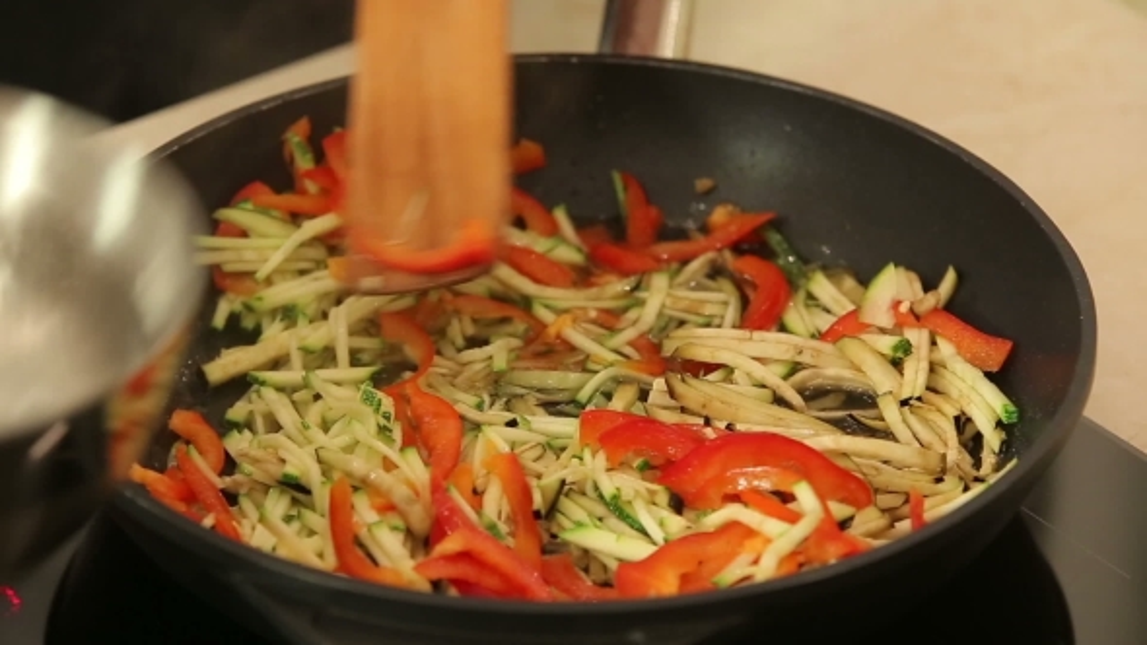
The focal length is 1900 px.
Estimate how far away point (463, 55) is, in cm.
55.2
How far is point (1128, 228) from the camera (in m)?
0.710
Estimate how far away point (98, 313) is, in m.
0.475
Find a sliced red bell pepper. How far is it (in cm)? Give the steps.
Location: (763, 459)
Edges: (665, 467), (868, 486)
Size in pixels = √((868 − 665)² + (486 − 467)²) = 204 px
Real size ≈ 6.0 cm
Distance = focal length × real size ÷ size in pixels = 1900 × 6.0 ÷ 204 = 55.9 cm
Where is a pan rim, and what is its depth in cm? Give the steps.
Location: (714, 597)
Edges: (115, 504), (1095, 317)
Size in pixels = √((1095 − 115)² + (504 − 317)²) = 998 px
Real size ≈ 25.9 cm
Distance = focal length × real size ÷ size in pixels = 1900 × 25.9 ÷ 998 = 49.3 cm
